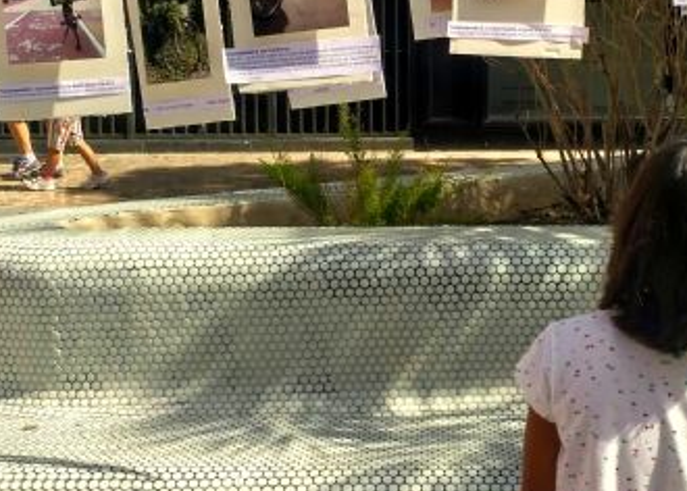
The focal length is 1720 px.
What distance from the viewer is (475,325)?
5.05 meters

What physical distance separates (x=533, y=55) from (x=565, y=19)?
0.50 ft

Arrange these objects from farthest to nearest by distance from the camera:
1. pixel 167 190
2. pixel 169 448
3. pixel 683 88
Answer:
pixel 167 190
pixel 683 88
pixel 169 448

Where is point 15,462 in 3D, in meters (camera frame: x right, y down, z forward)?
(-0.87, 0.58, 4.61)

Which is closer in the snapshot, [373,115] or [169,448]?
[169,448]

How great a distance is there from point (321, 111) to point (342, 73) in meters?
9.56

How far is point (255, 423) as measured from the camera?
4977mm

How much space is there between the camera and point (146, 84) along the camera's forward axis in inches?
213

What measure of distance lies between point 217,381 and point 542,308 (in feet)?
3.26

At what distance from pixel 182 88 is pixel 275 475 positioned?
149 cm

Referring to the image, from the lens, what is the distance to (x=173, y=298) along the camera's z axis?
515cm

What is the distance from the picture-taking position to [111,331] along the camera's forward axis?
17.0 feet

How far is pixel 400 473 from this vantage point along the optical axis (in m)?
4.36

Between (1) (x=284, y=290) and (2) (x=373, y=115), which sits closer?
(1) (x=284, y=290)

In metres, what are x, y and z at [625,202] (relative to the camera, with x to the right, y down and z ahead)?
(0.43, -0.07, 2.63)

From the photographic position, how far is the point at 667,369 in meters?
2.54

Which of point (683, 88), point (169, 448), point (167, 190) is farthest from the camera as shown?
point (167, 190)

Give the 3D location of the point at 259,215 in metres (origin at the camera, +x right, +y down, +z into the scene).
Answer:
(-0.34, -0.12, 6.89)

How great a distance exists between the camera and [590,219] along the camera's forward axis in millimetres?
6884

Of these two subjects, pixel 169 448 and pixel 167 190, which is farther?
pixel 167 190

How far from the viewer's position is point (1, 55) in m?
5.31

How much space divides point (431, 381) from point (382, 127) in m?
9.56

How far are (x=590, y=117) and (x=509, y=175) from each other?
61 cm
